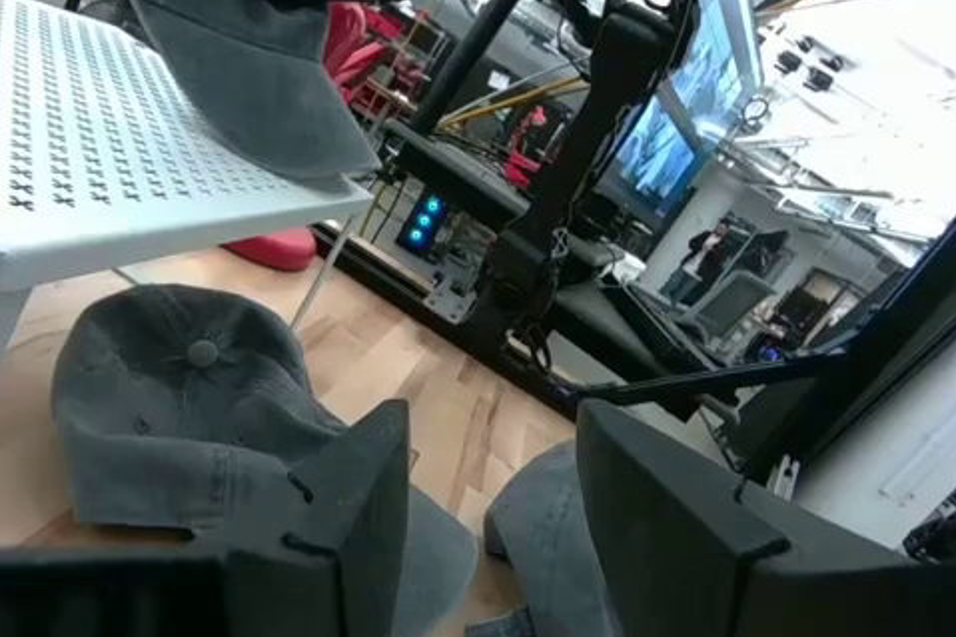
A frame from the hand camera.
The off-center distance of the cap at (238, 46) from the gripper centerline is 12.0 cm to the left.
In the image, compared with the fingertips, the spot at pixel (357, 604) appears lower.
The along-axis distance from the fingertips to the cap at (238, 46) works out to 28.4 cm.
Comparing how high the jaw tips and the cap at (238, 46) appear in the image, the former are lower.
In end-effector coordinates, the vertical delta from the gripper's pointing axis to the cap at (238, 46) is 7.2 cm up.
